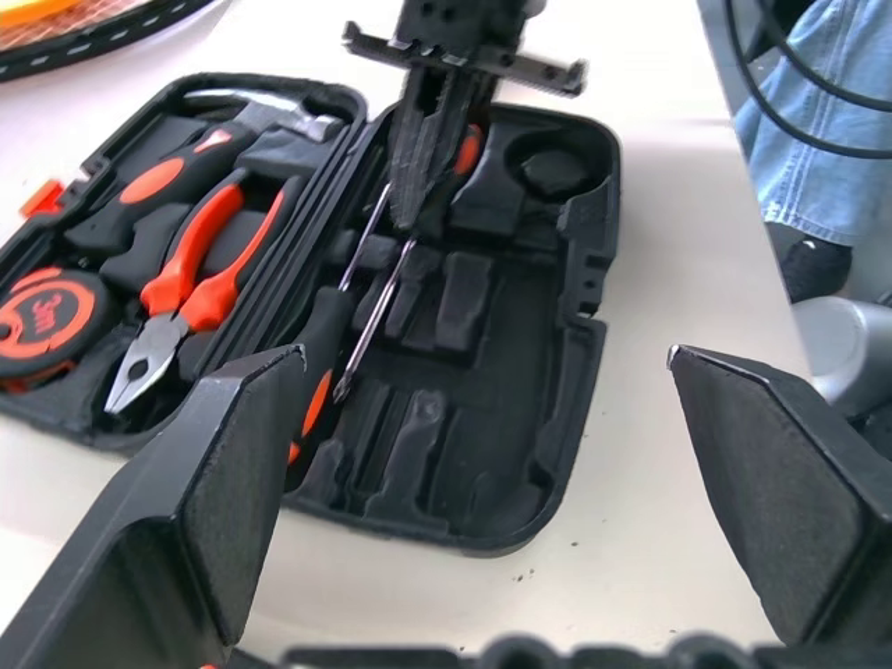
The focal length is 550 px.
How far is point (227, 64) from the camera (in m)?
0.417
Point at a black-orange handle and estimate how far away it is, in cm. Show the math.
Location: (193, 167)
Edge pixels: (79, 250), (250, 130)
Span in pixels = sqrt((250 - 79)^2 + (250 - 130)^2) = 209 px
True span ≈ 11.4 cm
Depth = focal length * true span / span in pixels = 550 * 11.4 / 209 = 30.0 cm
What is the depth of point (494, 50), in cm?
22.9
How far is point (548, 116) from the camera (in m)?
0.313
